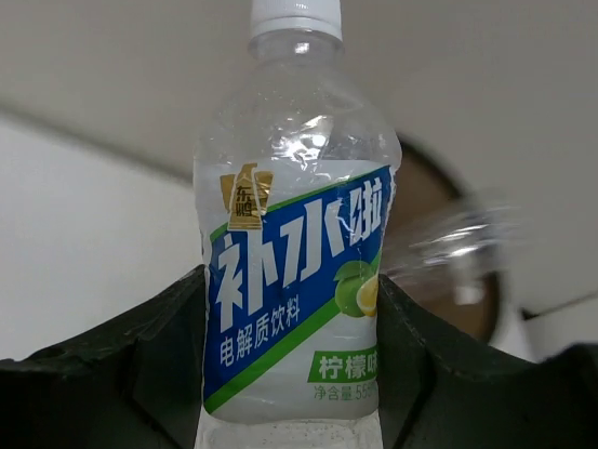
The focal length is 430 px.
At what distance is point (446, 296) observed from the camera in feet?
1.20

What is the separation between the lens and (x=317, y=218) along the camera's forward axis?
113 mm

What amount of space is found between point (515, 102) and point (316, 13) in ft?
1.19

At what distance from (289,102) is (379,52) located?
0.28m

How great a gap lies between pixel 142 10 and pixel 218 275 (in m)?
0.31

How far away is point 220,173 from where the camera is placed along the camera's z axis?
122 mm

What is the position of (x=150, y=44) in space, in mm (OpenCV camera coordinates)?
(-127, -154, 368)

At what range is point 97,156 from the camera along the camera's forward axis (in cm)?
47.6

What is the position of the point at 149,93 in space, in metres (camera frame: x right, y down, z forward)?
(-0.142, -0.125, 0.409)

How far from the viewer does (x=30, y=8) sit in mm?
342

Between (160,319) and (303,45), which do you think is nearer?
(160,319)

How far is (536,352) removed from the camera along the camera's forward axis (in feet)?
2.62

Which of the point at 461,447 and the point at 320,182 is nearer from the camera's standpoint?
the point at 461,447

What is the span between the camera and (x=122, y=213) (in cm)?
49.6

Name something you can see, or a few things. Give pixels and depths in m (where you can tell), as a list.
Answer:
- bin (425, 186)
- bottle (293, 261): 0.112 m

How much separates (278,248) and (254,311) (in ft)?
0.06

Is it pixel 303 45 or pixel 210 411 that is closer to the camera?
pixel 210 411

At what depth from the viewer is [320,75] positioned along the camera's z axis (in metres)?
0.14
